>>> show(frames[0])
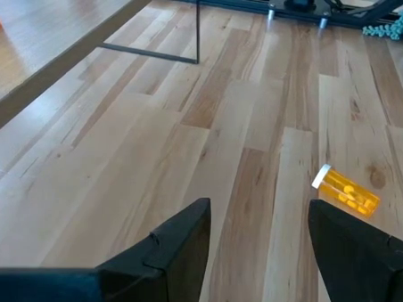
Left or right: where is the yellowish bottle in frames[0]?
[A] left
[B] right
B
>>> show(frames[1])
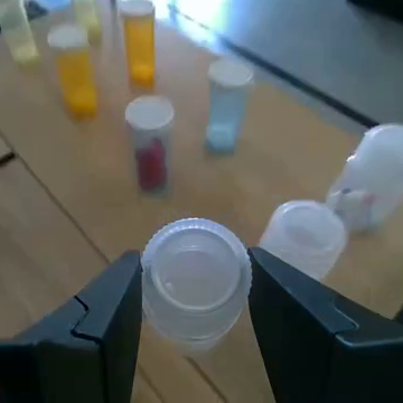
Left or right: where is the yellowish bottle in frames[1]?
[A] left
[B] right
A
